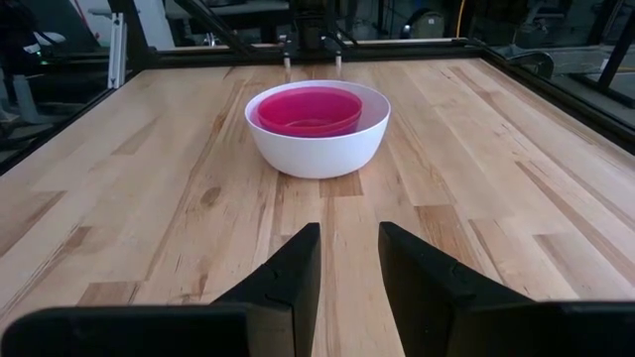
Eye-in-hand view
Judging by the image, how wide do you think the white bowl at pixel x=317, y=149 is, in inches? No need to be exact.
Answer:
Around 5 inches across.
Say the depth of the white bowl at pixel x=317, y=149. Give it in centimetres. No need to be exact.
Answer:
Somewhere near 31 centimetres.
